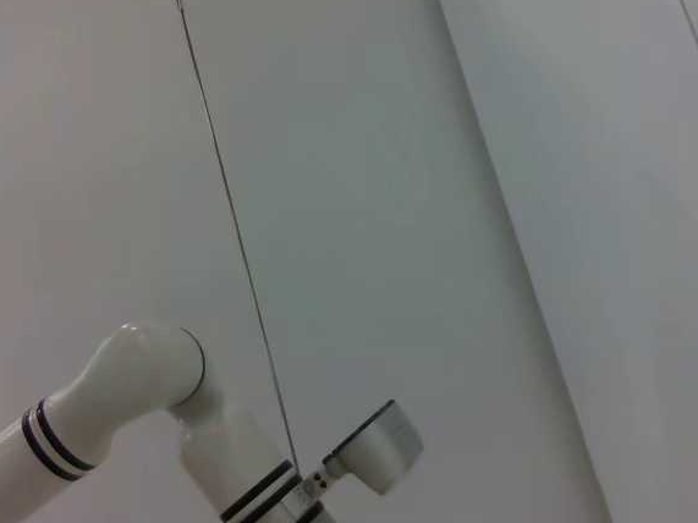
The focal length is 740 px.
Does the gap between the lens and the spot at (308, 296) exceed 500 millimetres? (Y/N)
Y
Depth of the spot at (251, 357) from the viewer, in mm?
Relative to the camera, the spot at (251, 357) sits at a depth of 1001 millimetres.
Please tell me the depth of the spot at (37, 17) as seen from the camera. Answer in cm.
The camera sees the spot at (37, 17) at a depth of 103.6 centimetres.
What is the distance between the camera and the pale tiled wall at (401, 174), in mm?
From where the picture was taken, the pale tiled wall at (401, 174) is about 1097 millimetres away.
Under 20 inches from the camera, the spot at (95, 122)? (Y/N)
N
